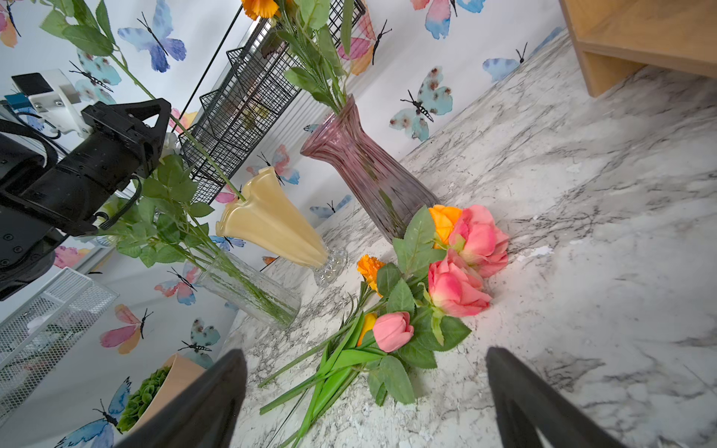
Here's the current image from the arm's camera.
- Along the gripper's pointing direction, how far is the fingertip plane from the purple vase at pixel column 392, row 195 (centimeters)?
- It's 27.3 centimeters.
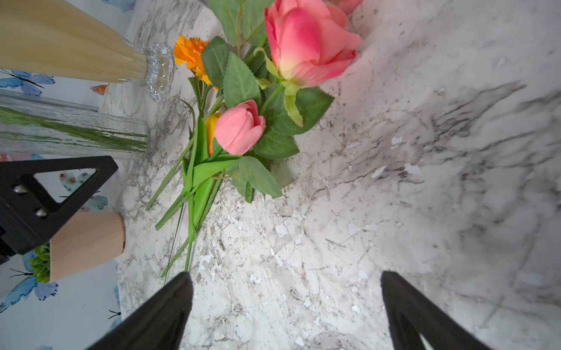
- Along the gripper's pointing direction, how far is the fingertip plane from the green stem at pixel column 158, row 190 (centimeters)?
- It's 23.1 centimeters.
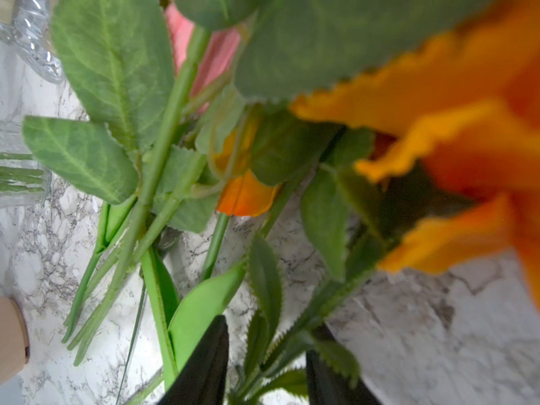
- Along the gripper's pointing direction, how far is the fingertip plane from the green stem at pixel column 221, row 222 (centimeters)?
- It's 2.0 centimeters.
